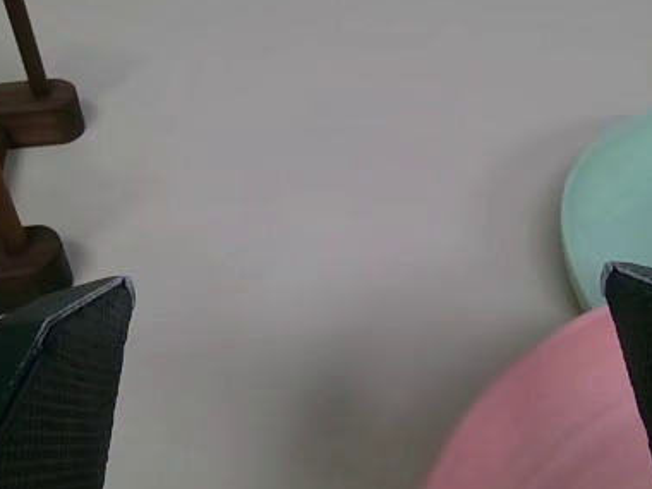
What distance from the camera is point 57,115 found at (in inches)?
10.98

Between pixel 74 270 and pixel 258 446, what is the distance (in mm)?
96

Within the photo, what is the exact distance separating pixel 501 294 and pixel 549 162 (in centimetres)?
8.4

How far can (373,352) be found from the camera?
0.212 metres

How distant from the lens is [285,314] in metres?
0.222

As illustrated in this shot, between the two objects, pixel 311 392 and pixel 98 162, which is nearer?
pixel 311 392

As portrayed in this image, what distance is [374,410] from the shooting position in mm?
199

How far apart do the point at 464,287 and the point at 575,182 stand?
5.5 centimetres

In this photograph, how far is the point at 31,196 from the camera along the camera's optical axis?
0.867ft

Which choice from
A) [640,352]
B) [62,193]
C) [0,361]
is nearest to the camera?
[0,361]

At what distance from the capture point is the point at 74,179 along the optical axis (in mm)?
272

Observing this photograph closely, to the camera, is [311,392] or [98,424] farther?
[311,392]

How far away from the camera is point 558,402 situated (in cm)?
15.8

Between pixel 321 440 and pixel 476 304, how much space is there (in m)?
0.072

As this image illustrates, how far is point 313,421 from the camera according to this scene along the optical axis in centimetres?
19.7

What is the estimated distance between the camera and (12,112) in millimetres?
275

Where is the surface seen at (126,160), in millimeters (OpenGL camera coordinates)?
(-84, 35, -282)

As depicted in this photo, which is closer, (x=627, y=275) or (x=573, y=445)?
(x=627, y=275)

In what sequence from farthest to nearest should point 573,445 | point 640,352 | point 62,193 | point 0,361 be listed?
point 62,193
point 573,445
point 640,352
point 0,361

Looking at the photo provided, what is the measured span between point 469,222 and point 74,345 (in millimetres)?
200

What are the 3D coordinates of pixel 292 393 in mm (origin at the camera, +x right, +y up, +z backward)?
(-10, -45, -203)

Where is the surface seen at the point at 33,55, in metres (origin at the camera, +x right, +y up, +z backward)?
(-0.117, 0.076, -0.267)
